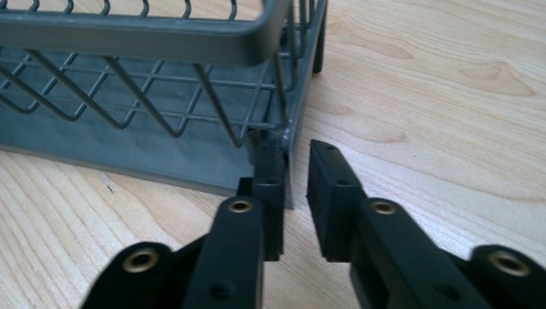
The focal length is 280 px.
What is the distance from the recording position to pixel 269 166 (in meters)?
0.084

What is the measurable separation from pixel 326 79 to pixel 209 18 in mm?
117

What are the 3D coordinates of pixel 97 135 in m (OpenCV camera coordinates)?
(-0.105, -0.011, 0.167)

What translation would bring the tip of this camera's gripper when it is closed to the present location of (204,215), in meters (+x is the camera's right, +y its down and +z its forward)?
(-0.044, 0.025, 0.032)

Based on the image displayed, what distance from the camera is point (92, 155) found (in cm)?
16.2

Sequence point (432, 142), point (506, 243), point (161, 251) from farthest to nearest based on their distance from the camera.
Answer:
1. point (432, 142)
2. point (506, 243)
3. point (161, 251)

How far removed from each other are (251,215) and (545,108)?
0.177 m

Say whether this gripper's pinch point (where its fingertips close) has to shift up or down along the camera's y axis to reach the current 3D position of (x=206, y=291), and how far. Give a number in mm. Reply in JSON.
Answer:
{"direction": "down", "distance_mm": 17}

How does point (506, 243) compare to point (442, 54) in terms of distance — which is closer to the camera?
point (506, 243)

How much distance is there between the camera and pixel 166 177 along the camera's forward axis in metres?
0.149

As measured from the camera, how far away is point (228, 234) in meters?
0.061

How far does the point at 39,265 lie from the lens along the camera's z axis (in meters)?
0.142

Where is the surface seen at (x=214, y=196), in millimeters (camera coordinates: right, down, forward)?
(-30, 22, 145)

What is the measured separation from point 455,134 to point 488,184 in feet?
0.099

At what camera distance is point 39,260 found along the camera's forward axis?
143 millimetres

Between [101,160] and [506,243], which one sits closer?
[506,243]

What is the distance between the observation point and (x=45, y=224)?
0.501ft

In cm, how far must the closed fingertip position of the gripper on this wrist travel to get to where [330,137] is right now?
5.3

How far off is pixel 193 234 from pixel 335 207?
8.9cm

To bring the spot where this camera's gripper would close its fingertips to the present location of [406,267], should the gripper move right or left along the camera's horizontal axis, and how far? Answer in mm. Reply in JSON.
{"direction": "right", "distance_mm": 16}

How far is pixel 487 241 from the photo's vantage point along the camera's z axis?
12.3 cm

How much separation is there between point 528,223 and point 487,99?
0.230 ft

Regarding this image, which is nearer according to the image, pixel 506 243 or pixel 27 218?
pixel 506 243

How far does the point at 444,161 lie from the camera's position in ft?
0.468

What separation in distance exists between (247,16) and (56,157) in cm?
16.5

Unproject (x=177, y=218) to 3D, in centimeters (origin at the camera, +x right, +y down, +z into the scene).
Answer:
(-5.0, 3.3, 14.5)

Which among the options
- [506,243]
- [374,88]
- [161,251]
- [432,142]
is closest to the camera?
[161,251]
